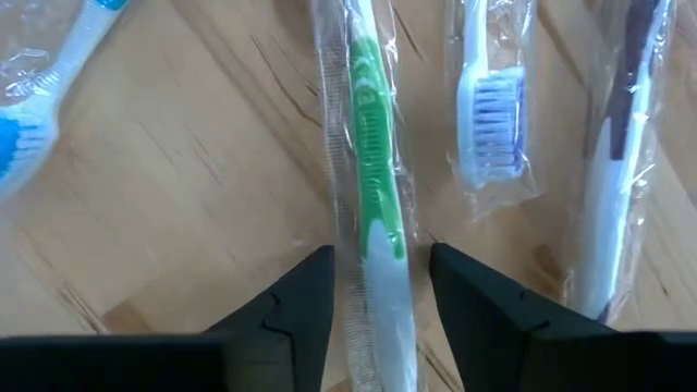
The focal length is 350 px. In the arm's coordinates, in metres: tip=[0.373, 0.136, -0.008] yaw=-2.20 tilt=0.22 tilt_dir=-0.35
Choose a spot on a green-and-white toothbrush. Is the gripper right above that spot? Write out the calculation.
Green-and-white toothbrush: pixel (373, 219)
Going straight down, the gripper lands at: (389, 255)
Offset right in the picture ≈ -0.005 m
Offset up in the picture ≈ 0.015 m
Picture right, in the arm's axes = (cos(yaw), sin(yaw)) = (cos(-2.20), sin(-2.20)) = (-0.589, -0.808)
Picture up, in the arm's axes = (-sin(yaw), cos(yaw)) = (0.808, -0.589)
Move = offset right · picture right + offset up · picture up = -0.005 · (-0.589, -0.808) + 0.015 · (0.808, -0.589) = (0.015, -0.005) m
Goal = tip + move = (0.373, 0.136) + (0.015, -0.005) = (0.388, 0.131) m
Length of the move = √(0.015² + (-0.005)²) = 0.016 m
Lined up (within 0.02 m)? 0.016 < 0.02, so yes
